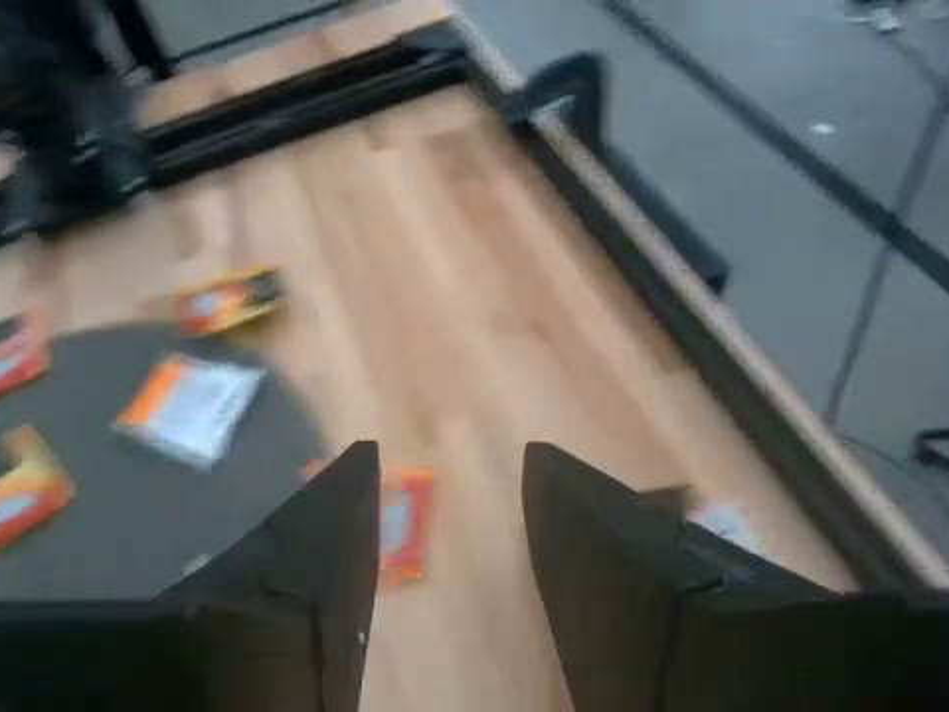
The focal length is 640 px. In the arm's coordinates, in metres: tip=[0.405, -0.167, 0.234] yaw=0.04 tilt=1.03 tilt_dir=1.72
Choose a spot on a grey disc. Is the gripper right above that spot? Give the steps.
Grey disc: pixel (157, 513)
Spot straight below the gripper: (505, 710)
Offset right in the picture ≈ -0.196 m
Offset up in the picture ≈ 0.110 m
Picture right, in the arm's axes = (cos(yaw), sin(yaw)) = (cos(0.04), sin(0.04)) = (0.999, 0.040)
Picture up, in the arm's axes = (-sin(yaw), cos(yaw)) = (-0.040, 0.999)
Move = offset right × picture right + offset up × picture up = -0.196 × (0.999, 0.040) + 0.110 × (-0.040, 0.999) = (-0.200, 0.102) m
Target = tip + move = (0.405, -0.167) + (-0.200, 0.102) = (0.205, -0.065) m
Distance to move = √((-0.200)² + 0.102²) = 0.225 m
Lined up (within 0.02 m)? 0.225 ≥ 0.02, so no
